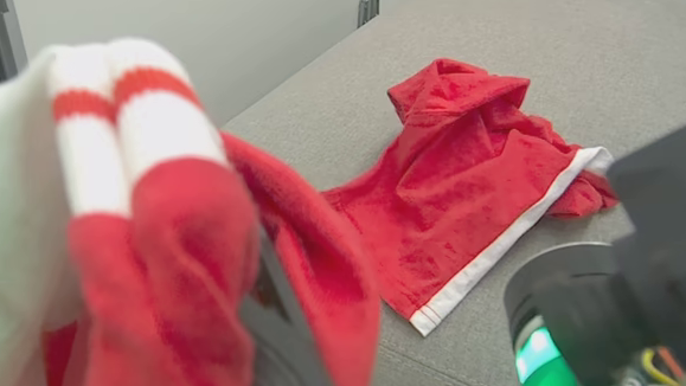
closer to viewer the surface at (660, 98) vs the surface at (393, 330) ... The surface at (393, 330)
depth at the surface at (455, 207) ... 45.0 centimetres
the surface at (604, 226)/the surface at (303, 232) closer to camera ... The surface at (303, 232)
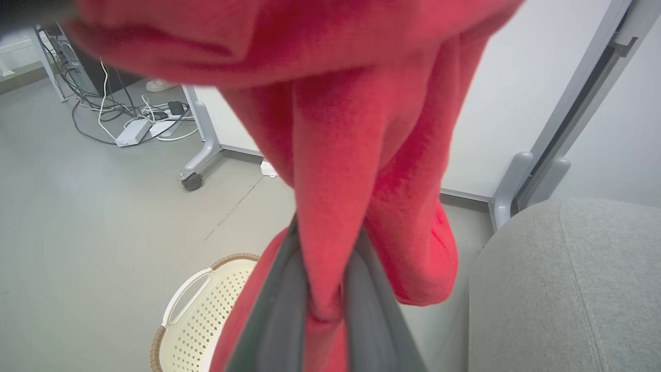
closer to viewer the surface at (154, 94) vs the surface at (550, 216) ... The surface at (550, 216)
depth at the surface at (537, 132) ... 55.4 centimetres
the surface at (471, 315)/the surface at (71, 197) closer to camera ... The surface at (471, 315)
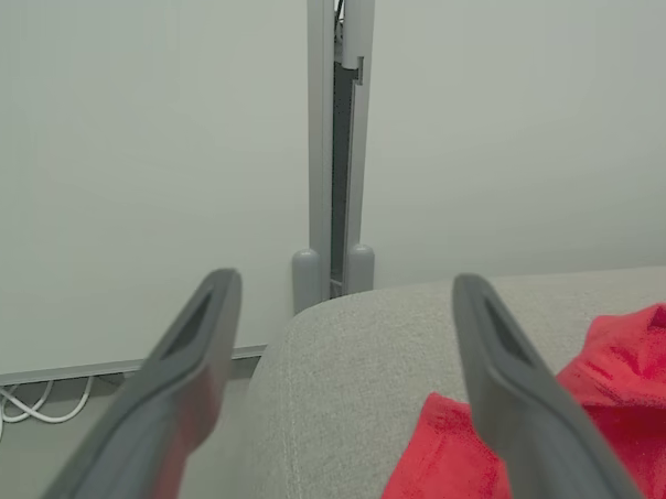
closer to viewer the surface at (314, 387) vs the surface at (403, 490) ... The surface at (403, 490)
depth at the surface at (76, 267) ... 71.5 centimetres
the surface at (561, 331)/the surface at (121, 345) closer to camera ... The surface at (561, 331)
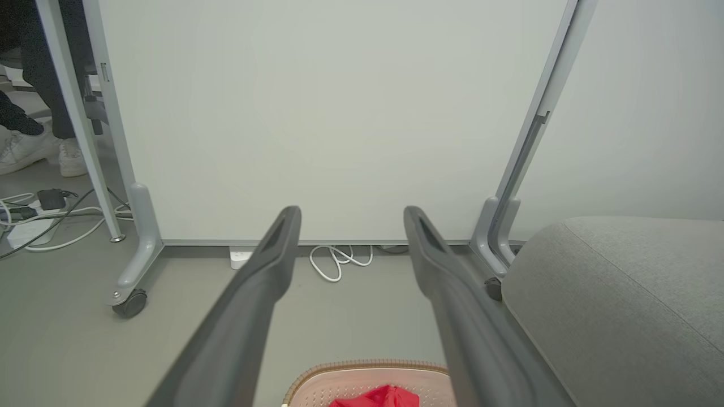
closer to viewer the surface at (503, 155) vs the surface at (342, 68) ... The surface at (342, 68)
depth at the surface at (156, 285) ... 68.7 centimetres
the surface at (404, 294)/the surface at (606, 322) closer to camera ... The surface at (606, 322)
